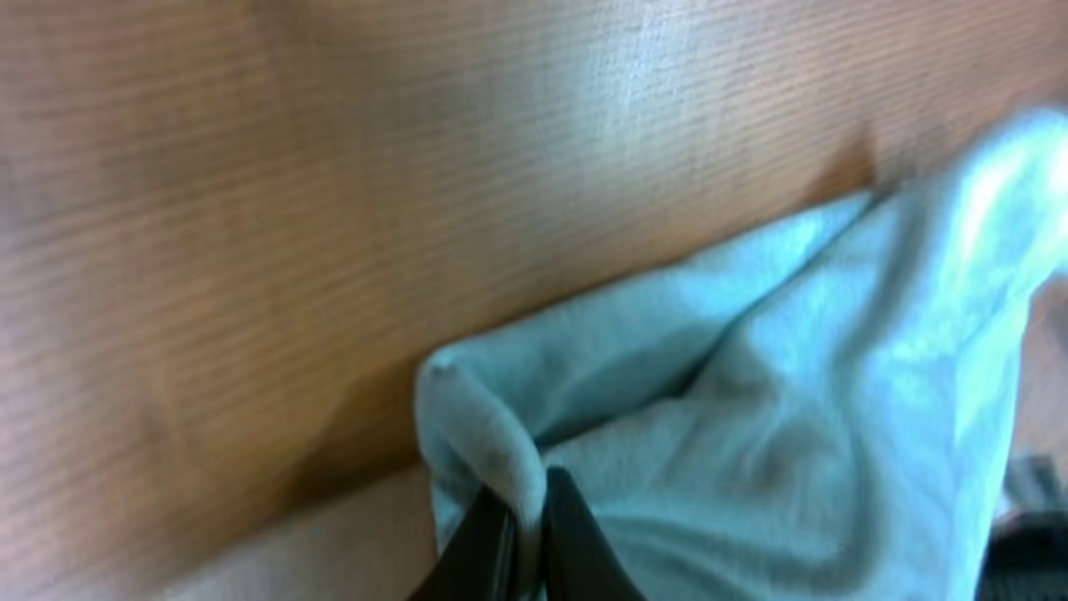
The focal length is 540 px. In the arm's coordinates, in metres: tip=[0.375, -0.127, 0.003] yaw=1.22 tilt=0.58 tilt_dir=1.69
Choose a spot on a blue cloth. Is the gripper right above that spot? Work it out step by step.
Blue cloth: at (499, 443)
Where the gripper would land: (485, 451)
Error right in the image ≈ -0.007 m (measured parallel to the ground, though from here the point appears right of the landing spot)
Error up in the image ≈ 0.012 m
Image right, in the arm's axes = (cos(yaw), sin(yaw)) = (cos(1.22), sin(1.22)) = (0.344, 0.939)
Image up, in the arm's axes = (-sin(yaw), cos(yaw)) = (-0.939, 0.344)
Move = error right · image right + error up · image up = -0.007 · (0.344, 0.939) + 0.012 · (-0.939, 0.344) = (-0.014, -0.002) m
Goal = tip + move = (0.375, -0.127) + (-0.014, -0.002) = (0.361, -0.129) m
Distance to move = √((-0.014)² + (-0.002)²) = 0.014 m
Lined up (within 0.02 m)? 0.014 < 0.02, so yes
